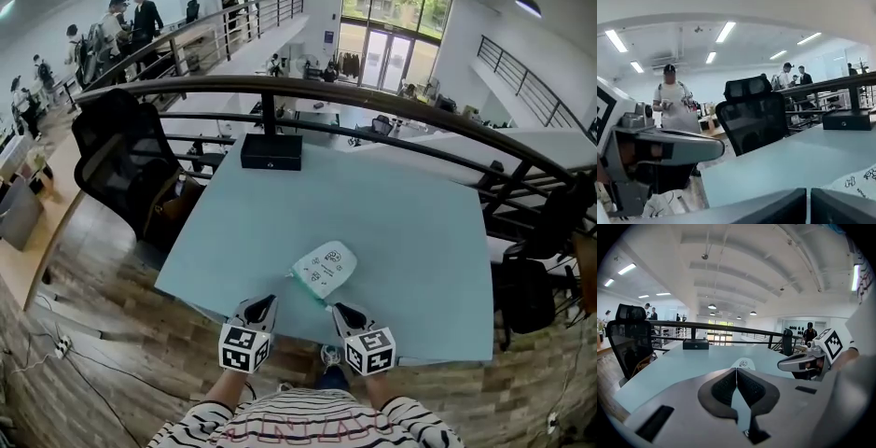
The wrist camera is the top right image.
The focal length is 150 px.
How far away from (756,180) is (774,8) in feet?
8.811

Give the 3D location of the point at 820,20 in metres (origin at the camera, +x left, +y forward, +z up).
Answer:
(-1.551, 2.571, 1.928)

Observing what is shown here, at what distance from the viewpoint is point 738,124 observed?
46.49 inches

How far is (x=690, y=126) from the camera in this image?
1.748 metres

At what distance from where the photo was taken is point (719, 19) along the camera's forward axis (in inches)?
84.34

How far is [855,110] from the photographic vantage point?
0.592m

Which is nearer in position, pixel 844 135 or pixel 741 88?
pixel 844 135

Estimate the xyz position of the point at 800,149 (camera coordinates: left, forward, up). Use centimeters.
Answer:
(-23.9, 55.4, -15.1)

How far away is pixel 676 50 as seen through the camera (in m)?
5.793

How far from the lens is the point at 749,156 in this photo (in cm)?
65.6

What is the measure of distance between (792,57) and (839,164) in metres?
5.719

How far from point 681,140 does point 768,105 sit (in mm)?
1069

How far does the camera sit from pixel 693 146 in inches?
7.69

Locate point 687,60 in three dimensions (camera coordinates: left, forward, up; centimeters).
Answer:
(191.4, 608.6, 186.6)

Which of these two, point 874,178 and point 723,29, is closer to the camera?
point 874,178

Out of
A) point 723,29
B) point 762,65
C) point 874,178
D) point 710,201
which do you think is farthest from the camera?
point 762,65

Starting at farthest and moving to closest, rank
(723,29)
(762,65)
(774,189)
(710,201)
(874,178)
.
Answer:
(762,65) > (723,29) > (710,201) > (774,189) > (874,178)

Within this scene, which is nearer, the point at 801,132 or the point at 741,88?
the point at 801,132

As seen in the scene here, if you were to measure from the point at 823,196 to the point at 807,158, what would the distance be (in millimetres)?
436

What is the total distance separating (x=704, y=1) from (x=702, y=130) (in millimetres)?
1667

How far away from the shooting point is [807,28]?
2553 mm

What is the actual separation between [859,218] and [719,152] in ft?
0.560

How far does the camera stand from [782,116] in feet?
3.948
